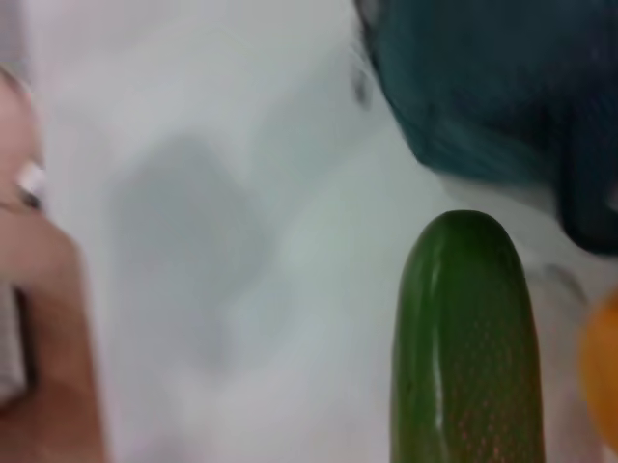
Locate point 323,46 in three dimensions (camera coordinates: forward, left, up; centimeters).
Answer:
(37.6, -0.4, 12.0)

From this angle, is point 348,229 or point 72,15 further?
point 72,15

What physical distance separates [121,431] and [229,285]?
10.5 cm

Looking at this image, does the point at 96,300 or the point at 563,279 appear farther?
the point at 96,300

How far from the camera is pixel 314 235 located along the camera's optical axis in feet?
1.081

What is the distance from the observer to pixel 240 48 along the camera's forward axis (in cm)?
40.5

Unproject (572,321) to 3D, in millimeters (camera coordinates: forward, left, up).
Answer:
(258, -112, -39)

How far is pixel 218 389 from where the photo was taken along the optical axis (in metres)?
0.324

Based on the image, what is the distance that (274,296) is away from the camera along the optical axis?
12.90 inches

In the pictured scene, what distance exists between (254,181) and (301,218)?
45mm

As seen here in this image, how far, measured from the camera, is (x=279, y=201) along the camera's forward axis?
34.8 centimetres

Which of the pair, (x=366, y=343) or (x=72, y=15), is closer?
(x=366, y=343)

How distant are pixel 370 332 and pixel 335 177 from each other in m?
0.093

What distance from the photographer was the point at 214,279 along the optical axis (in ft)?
1.144

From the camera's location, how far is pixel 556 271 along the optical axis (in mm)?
269

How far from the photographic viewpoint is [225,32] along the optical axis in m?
0.417

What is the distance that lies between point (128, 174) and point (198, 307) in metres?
0.121
